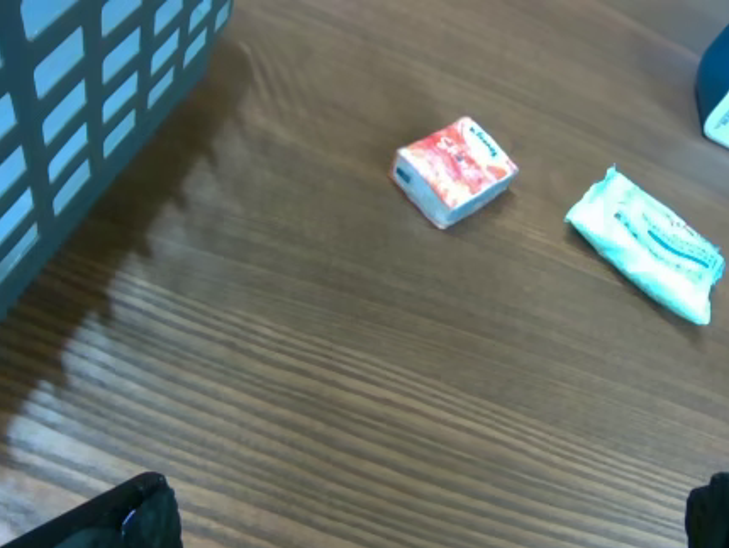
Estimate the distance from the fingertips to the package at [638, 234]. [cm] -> 33cm.
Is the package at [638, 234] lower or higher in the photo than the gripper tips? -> Higher.
